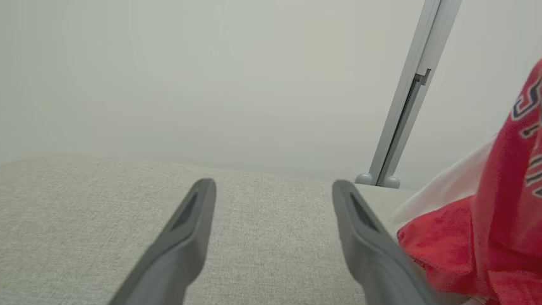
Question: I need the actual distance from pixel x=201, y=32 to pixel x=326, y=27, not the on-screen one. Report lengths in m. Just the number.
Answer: 0.246

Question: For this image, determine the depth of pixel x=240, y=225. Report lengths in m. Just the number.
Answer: 0.323

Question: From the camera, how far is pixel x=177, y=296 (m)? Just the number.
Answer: 0.072

